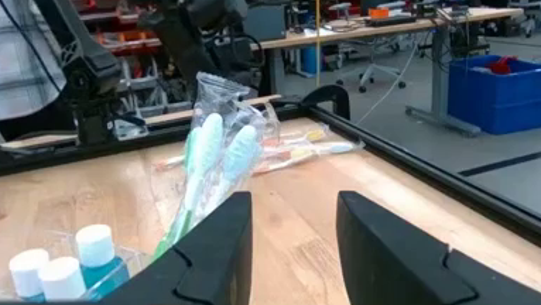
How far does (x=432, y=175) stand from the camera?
21.10 inches

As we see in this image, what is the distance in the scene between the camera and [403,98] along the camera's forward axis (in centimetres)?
370.7

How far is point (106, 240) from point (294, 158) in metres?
0.36

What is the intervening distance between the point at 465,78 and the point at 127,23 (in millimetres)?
2075

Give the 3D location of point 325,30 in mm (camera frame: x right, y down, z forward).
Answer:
(290, -656, 2429)

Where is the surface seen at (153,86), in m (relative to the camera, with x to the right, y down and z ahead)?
(-0.598, -0.334, 2.278)

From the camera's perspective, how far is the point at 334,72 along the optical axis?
4478mm

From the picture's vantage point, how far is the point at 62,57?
658mm

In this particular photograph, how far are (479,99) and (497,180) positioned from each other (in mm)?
730

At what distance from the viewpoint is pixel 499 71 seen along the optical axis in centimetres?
299.2

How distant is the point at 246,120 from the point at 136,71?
2.13m

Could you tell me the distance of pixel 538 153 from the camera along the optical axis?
2.56 m

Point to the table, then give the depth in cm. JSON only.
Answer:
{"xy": [304, 220], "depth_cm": 48.0}

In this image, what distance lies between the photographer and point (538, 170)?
2369 mm

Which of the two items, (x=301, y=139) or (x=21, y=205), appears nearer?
(x=21, y=205)

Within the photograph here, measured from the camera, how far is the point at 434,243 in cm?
7.9

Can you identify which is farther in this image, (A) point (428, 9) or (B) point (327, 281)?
(A) point (428, 9)

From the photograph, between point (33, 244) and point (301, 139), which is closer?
point (33, 244)
